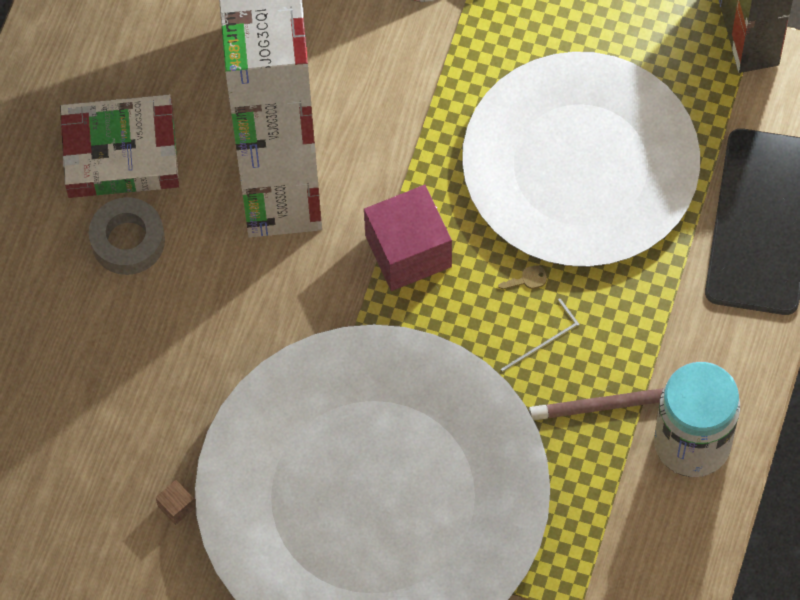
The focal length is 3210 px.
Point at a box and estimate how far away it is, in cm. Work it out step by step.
Pixel: (271, 114)
Endpoints: (232, 119), (311, 111)
Span in the image = sqrt((311 - 232)^2 + (119 - 111)^2) = 79 px
Physical span: about 5.8 cm
Distance = focal length * physical span / span in the image = 3210 * 5.8 / 79 = 235.7 cm
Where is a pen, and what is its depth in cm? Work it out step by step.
Pixel: (596, 404)
Endpoints: (530, 413), (660, 395)
Span in the image = sqrt((660 - 530)^2 + (413 - 395)^2) = 131 px
Physical span: about 10.1 cm
Distance = focal length * physical span / span in the image = 3210 * 10.1 / 131 = 247.5 cm
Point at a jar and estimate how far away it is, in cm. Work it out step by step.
Pixel: (697, 419)
Endpoints: (658, 411), (735, 427)
Span in the image = sqrt((735 - 658)^2 + (427 - 411)^2) = 79 px
Physical span: about 5.8 cm
Distance = focal length * physical span / span in the image = 3210 * 5.8 / 79 = 235.7 cm
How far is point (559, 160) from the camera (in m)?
2.57
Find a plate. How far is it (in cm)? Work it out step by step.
Pixel: (581, 158)
Endpoints: (463, 159), (699, 159)
Span in the image = 699 - 463 = 236 px
Physical span: about 18.7 cm
Distance = focal length * physical span / span in the image = 3210 * 18.7 / 236 = 254.4 cm
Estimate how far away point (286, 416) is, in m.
2.48
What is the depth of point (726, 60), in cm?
260.5
